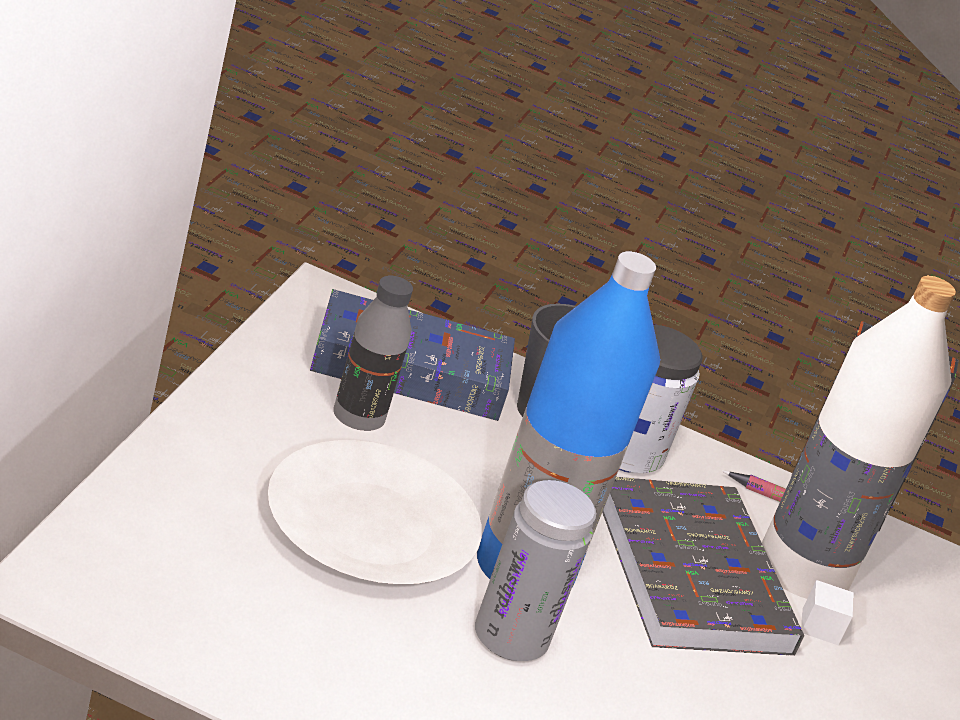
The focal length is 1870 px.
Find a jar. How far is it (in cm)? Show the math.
Location: (535, 570)
Opposite edges: (502, 657), (567, 484)
Span in the image = √((567 - 502)² + (657 - 484)²) = 185 px
Actual span ≈ 15.1 cm
Distance from the camera = focal length · actual span / span in the image = 1870 · 15.1 / 185 = 152.6 cm
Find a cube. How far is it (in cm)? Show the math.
Location: (827, 612)
Opposite edges: (818, 638), (836, 587)
Span in the image = √((836 - 818)² + (638 - 587)²) = 54 px
Actual span ≈ 4.7 cm
Distance from the camera = focal length · actual span / span in the image = 1870 · 4.7 / 54 = 162.8 cm
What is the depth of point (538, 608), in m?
1.456
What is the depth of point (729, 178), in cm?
454.1
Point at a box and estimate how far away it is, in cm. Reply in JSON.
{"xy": [430, 358], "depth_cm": 174.7}
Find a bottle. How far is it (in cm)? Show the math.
Location: (583, 399)
Opposite edges: (527, 403), (630, 438)
Span in the image = √((630 - 527)² + (438 - 403)²) = 109 px
Actual span ≈ 8.7 cm
Distance from the camera = focal length · actual span / span in the image = 1870 · 8.7 / 109 = 149.3 cm
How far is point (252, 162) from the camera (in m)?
3.987
